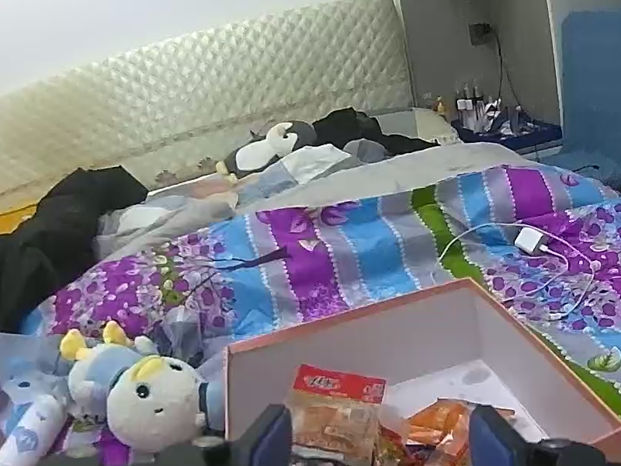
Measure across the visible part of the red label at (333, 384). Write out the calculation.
Actual size: about 10.5 cm
Opposite edges: (295, 377), (383, 393)
Size in the image = sqrt((383 - 295)^2 + (393 - 377)^2) = 89 px
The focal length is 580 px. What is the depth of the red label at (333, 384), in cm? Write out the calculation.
Depth = focal length * actual size / size in the image = 580 * 10.5 / 89 = 68.4 cm
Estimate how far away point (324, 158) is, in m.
1.583
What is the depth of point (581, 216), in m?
1.011
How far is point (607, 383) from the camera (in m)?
0.634
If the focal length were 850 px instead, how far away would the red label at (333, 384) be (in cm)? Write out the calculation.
Depth = focal length * actual size / size in the image = 850 * 10.5 / 89 = 100.3 cm
